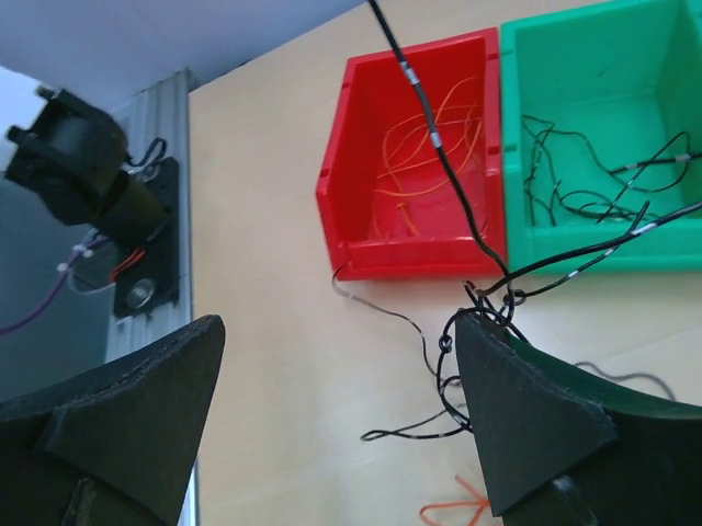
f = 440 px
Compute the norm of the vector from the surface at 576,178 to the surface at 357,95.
179 mm.
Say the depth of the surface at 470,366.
131 mm.
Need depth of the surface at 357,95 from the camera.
347 mm.
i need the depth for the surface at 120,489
82 mm.
